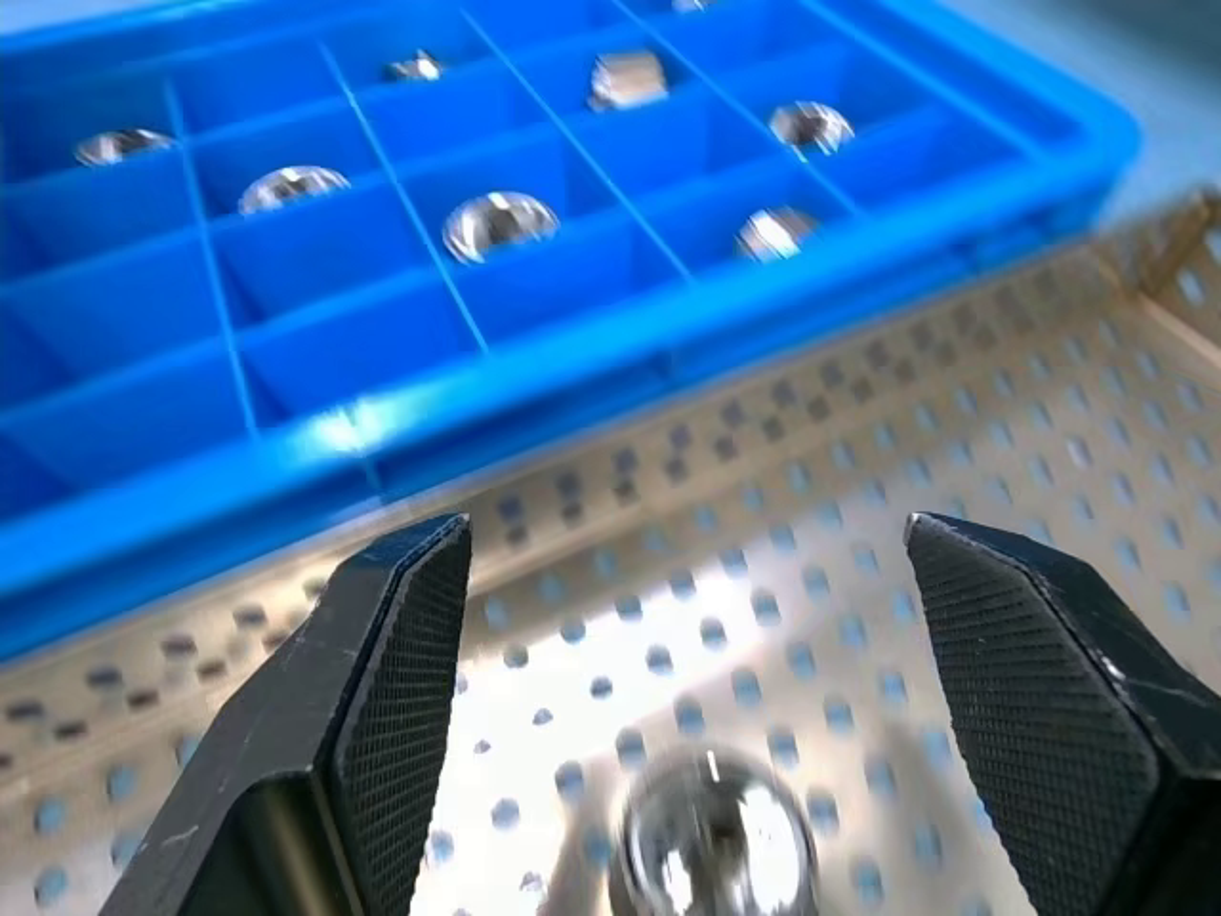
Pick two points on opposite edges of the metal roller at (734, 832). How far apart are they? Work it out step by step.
True size ≈ 3.3 cm
Edge pixels: (620, 832), (807, 832)
Size in pixels = 807 - 620 = 187 px
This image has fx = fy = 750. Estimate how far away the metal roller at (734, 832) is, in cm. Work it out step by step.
Distance = focal length * true size / size in pixels = 750 * 3.3 / 187 = 13.2 cm
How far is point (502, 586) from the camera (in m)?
0.186
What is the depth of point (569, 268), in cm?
20.8
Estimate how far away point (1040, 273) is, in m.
0.204
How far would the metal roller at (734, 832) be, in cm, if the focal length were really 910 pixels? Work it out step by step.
Distance = focal length * true size / size in pixels = 910 * 3.3 / 187 = 16.1 cm
